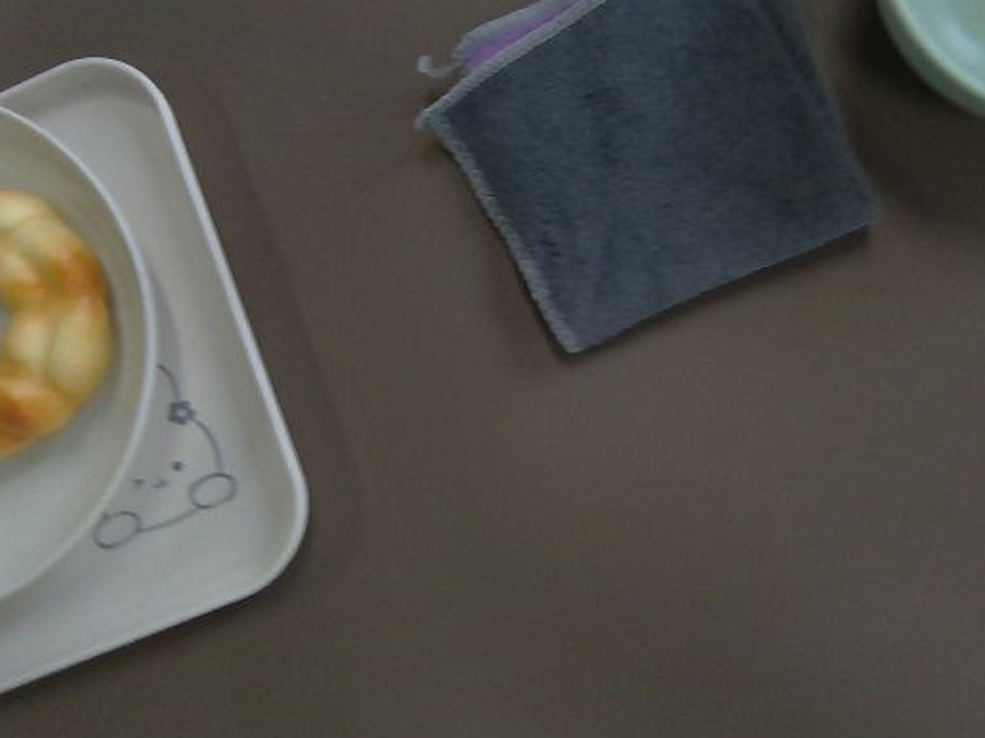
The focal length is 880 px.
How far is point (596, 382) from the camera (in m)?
0.327
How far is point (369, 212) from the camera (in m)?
0.342
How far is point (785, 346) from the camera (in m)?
0.320
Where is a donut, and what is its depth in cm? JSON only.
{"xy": [2, 237], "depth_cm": 32.8}
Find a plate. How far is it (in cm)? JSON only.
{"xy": [12, 513], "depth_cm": 35.0}
